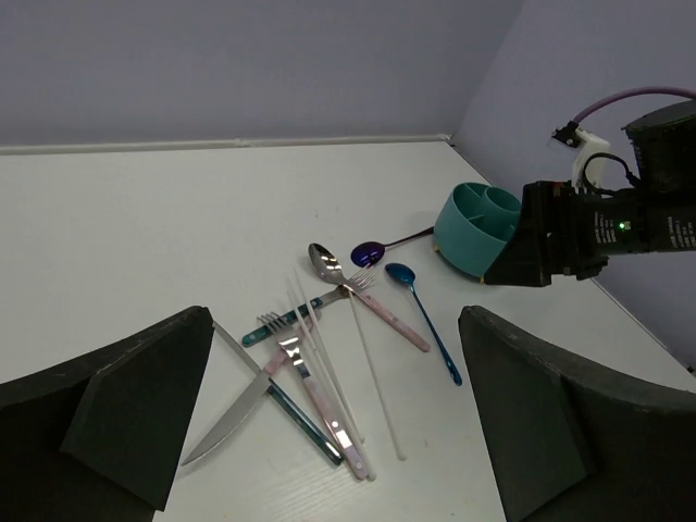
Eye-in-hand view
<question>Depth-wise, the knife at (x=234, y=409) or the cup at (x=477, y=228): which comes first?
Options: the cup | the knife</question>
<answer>the knife</answer>
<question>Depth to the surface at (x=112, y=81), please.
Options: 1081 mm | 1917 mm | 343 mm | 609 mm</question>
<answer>609 mm</answer>
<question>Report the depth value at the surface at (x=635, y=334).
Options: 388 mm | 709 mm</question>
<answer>709 mm</answer>
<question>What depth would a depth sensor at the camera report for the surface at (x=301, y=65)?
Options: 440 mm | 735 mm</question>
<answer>735 mm</answer>
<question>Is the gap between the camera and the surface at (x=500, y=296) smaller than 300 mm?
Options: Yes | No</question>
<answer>No</answer>
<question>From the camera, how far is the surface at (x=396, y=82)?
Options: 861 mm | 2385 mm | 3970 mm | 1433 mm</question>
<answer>861 mm</answer>
